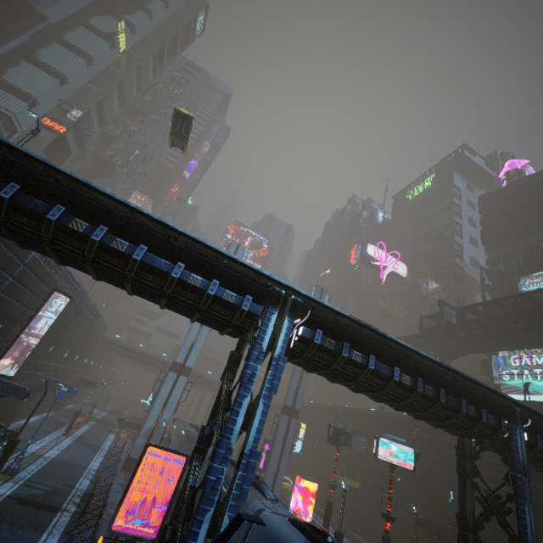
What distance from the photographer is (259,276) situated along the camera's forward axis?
10.4 metres

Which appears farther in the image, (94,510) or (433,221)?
(433,221)

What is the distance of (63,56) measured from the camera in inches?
1551

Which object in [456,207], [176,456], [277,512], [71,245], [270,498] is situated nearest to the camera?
[71,245]

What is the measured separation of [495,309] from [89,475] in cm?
5099

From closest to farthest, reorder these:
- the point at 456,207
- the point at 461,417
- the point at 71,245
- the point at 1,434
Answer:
the point at 71,245, the point at 461,417, the point at 1,434, the point at 456,207

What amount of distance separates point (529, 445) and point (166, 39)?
2952 inches

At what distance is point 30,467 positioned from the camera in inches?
747

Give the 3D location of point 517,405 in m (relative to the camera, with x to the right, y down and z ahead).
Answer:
(12.39, 6.78, 13.70)

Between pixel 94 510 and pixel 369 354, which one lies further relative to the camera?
pixel 94 510

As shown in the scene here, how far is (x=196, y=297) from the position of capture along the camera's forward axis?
9.60 metres

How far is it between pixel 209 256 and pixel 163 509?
81.7 feet

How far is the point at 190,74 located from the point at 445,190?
252ft

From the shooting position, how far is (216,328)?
443 inches

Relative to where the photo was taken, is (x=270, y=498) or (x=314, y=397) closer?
(x=270, y=498)

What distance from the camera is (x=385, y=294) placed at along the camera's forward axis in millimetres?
72312

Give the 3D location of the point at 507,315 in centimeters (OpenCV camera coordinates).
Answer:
(2524, 467, 2900)

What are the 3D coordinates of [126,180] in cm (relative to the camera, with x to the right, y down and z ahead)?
(-3253, -2051, 6106)

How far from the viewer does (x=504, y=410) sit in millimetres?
13164

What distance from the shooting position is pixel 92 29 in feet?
143

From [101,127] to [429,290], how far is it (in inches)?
2813

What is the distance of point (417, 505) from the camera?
90.9ft

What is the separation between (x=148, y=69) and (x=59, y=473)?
6407 centimetres
